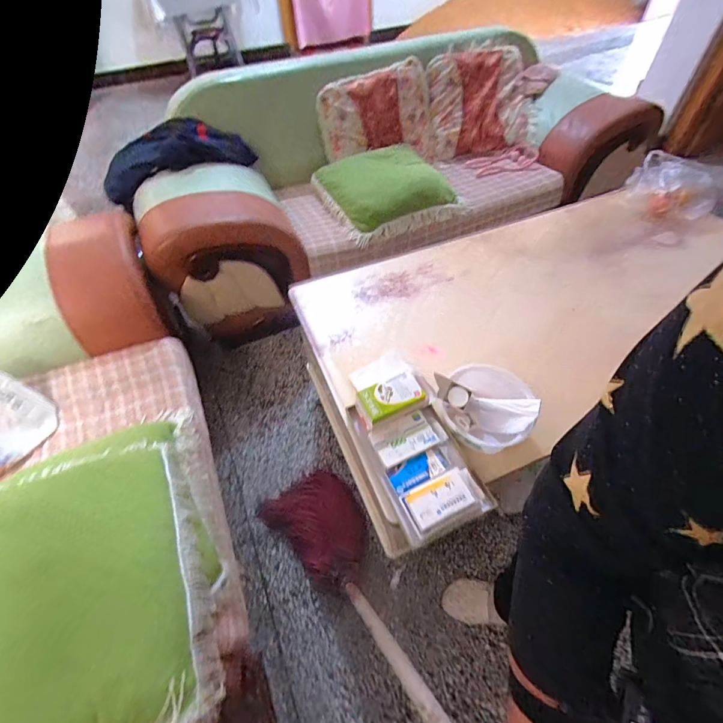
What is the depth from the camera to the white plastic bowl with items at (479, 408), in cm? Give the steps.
Edges: (431, 403), (540, 403)
Actual size parallel to the image plane ≈ 21.9 cm
Apparent size = 540 - 431 = 109 px
Focal length ≈ 370 px
Depth = focal length * actual size / apparent size = 370 * 21.9 / 109 = 74.3 cm
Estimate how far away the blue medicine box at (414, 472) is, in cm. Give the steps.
Edges: (391, 486), (445, 456)
Actual size parallel to the image plane ≈ 11.6 cm
Apparent size = sqrt((445 - 391)^2 + (486 - 456)^2) = 62 px
Depth = focal length * actual size / apparent size = 370 * 11.6 / 62 = 69.2 cm
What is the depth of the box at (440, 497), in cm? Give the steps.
Edges: (409, 514), (471, 478)
Actual size parallel to the image plane ≈ 12.7 cm
Apparent size = sqrt((471 - 409)^2 + (514 - 478)^2) = 72 px
Depth = focal length * actual size / apparent size = 370 * 12.7 / 72 = 65.3 cm
